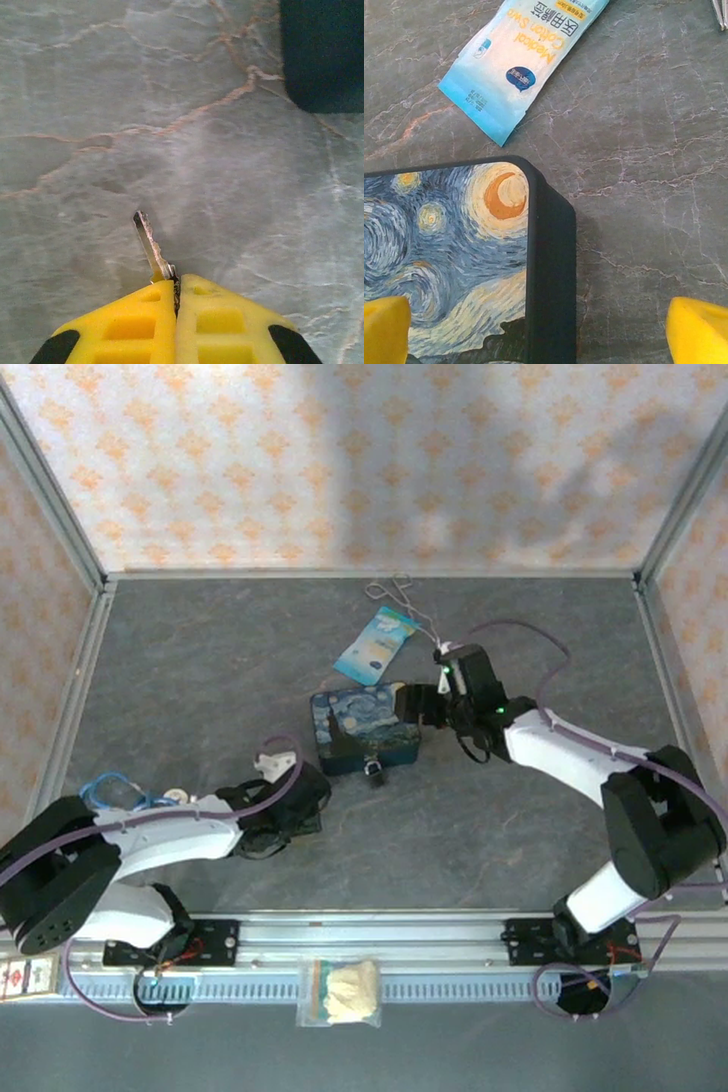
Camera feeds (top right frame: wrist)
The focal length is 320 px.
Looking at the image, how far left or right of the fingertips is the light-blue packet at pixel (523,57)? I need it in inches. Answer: left: 0.4
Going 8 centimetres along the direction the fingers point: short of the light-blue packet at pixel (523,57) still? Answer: yes
